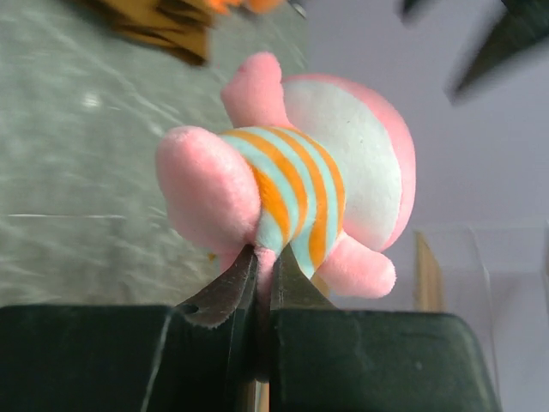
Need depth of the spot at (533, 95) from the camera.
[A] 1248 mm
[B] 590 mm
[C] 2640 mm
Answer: [B] 590 mm
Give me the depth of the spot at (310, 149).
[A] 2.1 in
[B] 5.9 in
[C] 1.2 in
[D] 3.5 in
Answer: [B] 5.9 in
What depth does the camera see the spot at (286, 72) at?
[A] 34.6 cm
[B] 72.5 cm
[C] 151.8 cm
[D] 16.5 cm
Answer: [B] 72.5 cm
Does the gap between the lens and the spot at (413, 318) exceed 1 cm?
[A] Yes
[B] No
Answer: [A] Yes
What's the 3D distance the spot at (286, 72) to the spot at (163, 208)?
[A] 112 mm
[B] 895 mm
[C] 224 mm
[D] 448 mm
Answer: [D] 448 mm
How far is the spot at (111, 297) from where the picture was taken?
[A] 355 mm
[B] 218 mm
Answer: [A] 355 mm
